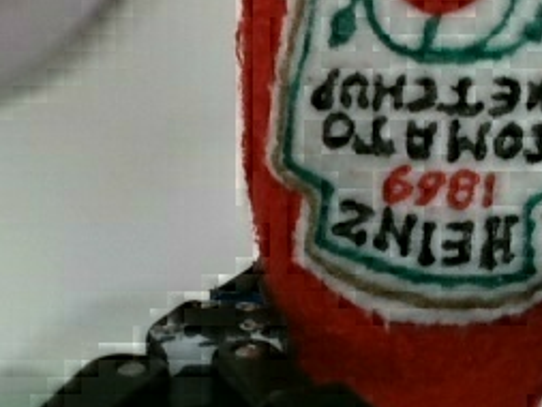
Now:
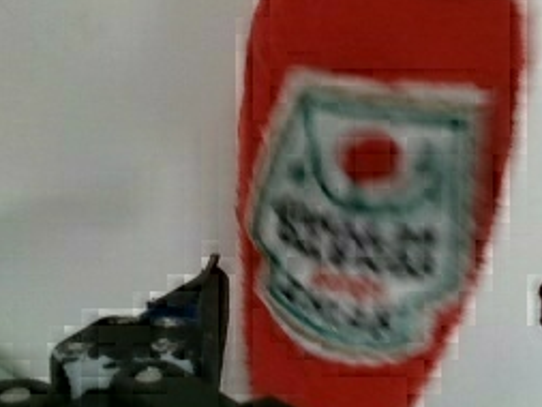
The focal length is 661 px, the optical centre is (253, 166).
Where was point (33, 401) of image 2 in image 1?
on the gripper
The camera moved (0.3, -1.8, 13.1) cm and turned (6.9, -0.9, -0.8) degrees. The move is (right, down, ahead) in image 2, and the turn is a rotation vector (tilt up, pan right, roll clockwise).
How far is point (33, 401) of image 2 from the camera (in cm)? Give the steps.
Match in image 1: it moves with the camera, so can't triangulate
Depth ≈ 9.4 cm
